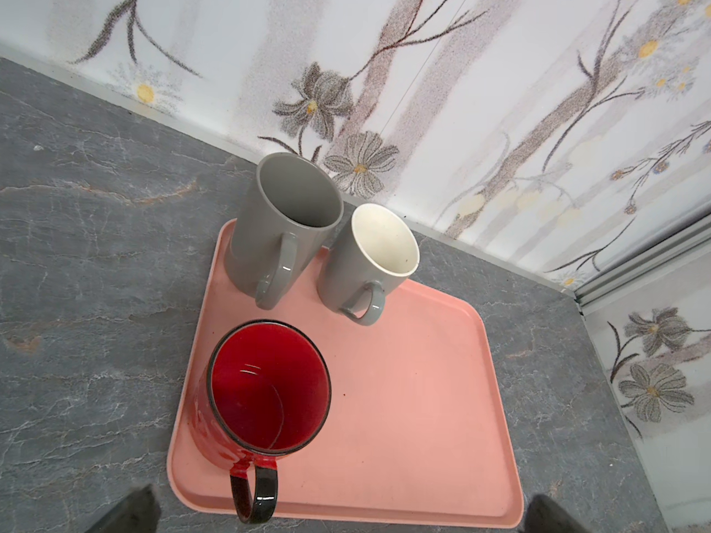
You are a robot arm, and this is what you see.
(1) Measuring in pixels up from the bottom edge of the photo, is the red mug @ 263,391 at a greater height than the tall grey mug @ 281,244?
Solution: no
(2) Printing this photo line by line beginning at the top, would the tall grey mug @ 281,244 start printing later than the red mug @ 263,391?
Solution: no
